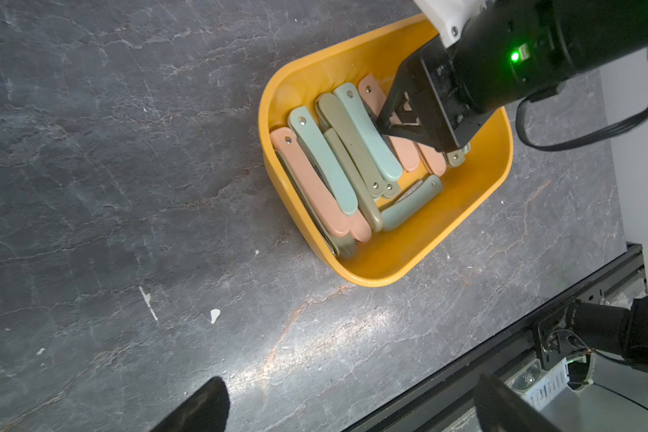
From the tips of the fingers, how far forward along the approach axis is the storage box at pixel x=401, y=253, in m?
~0.133 m.

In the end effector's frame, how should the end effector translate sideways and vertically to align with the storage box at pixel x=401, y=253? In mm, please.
Right by 44 mm / down by 24 mm.

